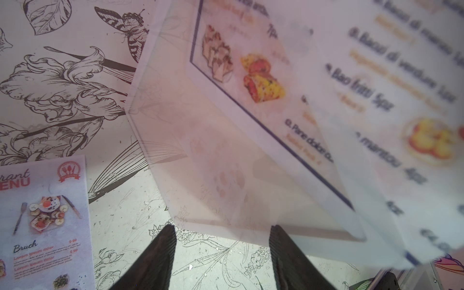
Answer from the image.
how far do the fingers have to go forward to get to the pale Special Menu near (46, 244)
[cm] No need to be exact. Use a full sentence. The forward offset of the pale Special Menu near (46, 244) from the gripper's fingertips along the gripper's pointing direction is 4 cm.
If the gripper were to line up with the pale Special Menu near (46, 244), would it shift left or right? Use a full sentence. With the gripper as reference, the pale Special Menu near (46, 244) sits to the left.
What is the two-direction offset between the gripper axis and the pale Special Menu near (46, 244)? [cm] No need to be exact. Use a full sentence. To line the gripper up with the pale Special Menu near (46, 244) in its own frame, it should move 19 cm left and 8 cm down.
